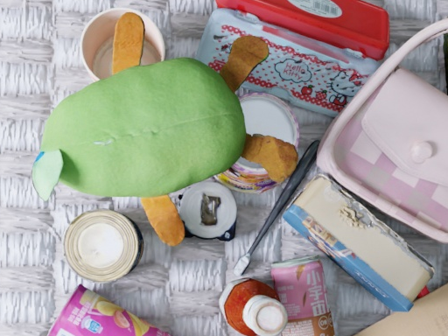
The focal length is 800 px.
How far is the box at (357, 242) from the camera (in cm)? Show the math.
Edges: (298, 192), (422, 294)
Physical span ≈ 17.5 cm
Span in pixels = √((422 − 298)² + (294 − 192)²) = 161 px
Depth = focal length × physical span ÷ span in pixels = 800 × 17.5 ÷ 161 = 87.0 cm
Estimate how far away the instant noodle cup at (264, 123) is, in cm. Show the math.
Edges: (275, 96), (246, 192)
Physical span ≈ 10.9 cm
Span in pixels = √((275 − 246)² + (192 − 96)²) = 100 px
Depth = focal length × physical span ÷ span in pixels = 800 × 10.9 ÷ 100 = 87.2 cm
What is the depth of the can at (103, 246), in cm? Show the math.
Edges: (63, 245), (143, 245)
Physical span ≈ 8.3 cm
Span in pixels = 143 − 63 = 80 px
Depth = focal length × physical span ÷ span in pixels = 800 × 8.3 ÷ 80 = 83.0 cm
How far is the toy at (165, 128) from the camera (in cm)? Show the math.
Edges: (33, 162), (298, 162)
Physical span ≈ 25.3 cm
Span in pixels = 298 − 33 = 265 px
Depth = focal length × physical span ÷ span in pixels = 800 × 25.3 ÷ 265 = 76.4 cm
